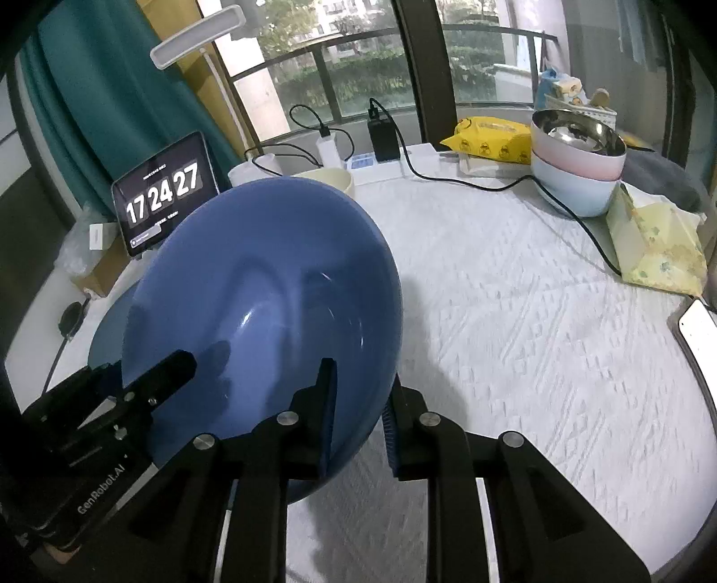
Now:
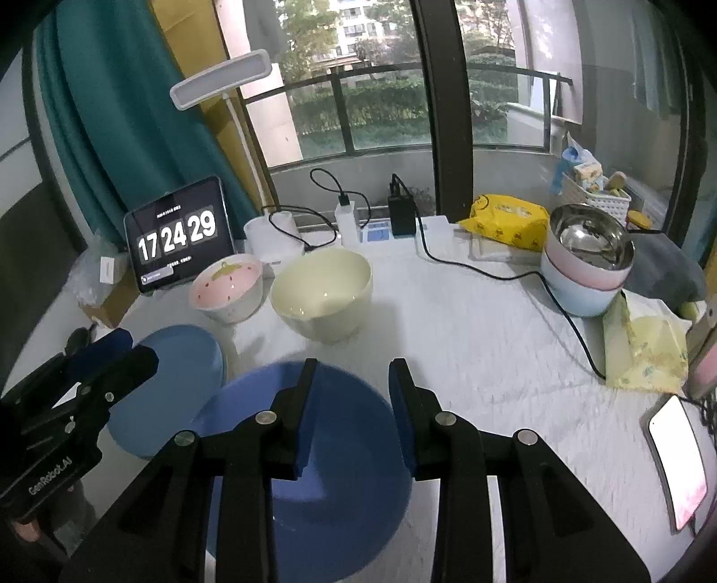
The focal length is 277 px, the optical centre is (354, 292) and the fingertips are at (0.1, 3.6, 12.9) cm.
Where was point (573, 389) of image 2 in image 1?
[588, 285]
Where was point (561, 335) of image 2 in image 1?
[565, 235]
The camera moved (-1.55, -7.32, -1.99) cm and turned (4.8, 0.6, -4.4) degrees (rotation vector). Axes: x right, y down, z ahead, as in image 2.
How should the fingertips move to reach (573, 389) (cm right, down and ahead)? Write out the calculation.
Match in image 1: (588, 285)
Lens distortion: too large to triangulate
Depth by eye ≈ 20.0 cm
Right of the camera ≈ 22.1 cm
Down from the camera ≈ 9.8 cm
From the fingertips = (right, down, depth) − fingertips = (22.1, 9.8, 20.0) − (0.1, 3.6, 12.9) = (22.0, 6.2, 7.1) cm
Between the fingers? no
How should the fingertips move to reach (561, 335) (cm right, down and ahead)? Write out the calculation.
Match in image 1: (565, 235)
Lens distortion: too large to triangulate
Depth by eye ≈ 25.1 cm
Right of the camera ≈ 24.0 cm
Down from the camera ≈ 4.9 cm
From the fingertips = (right, down, depth) − fingertips = (24.0, 4.9, 25.1) − (0.1, 3.6, 12.9) = (23.9, 1.3, 12.2) cm
Between the fingers? no
